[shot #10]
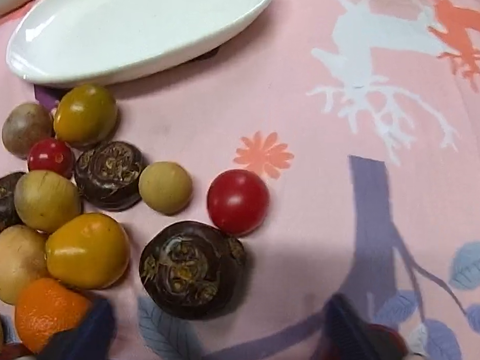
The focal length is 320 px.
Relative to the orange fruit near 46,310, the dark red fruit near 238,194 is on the right in the image.
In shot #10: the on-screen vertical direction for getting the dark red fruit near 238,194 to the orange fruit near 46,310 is down
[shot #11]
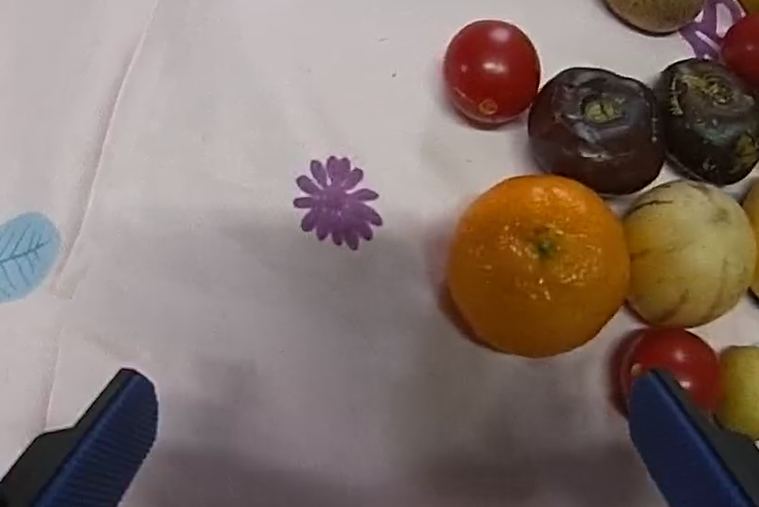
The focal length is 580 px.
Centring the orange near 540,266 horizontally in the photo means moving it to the left.
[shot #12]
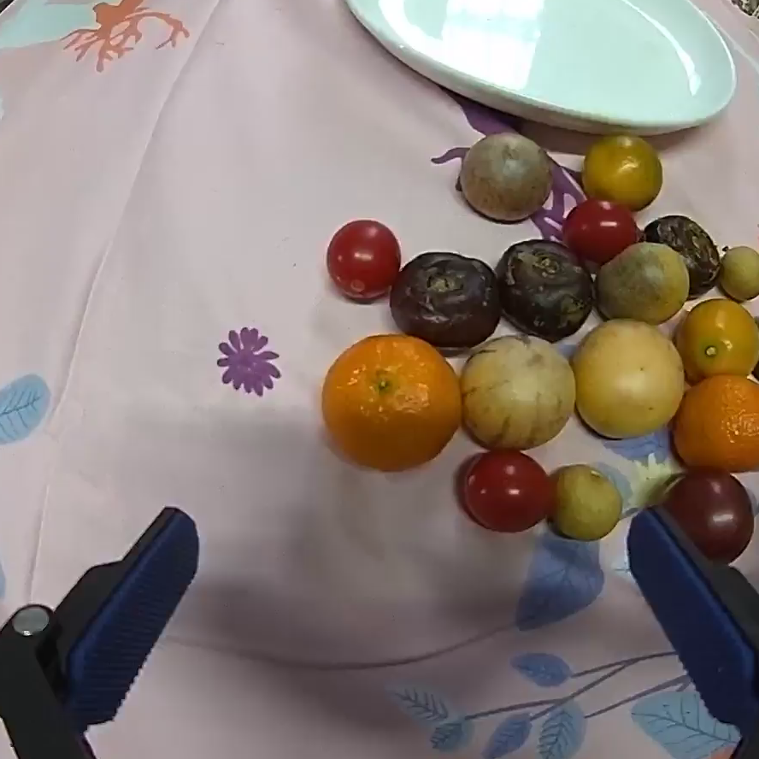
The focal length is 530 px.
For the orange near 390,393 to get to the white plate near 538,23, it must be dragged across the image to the right.
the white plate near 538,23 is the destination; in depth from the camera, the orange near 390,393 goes farther
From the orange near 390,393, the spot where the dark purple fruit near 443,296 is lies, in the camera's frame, 0.7 inches to the right, 1.3 inches up and 1.2 inches forward.
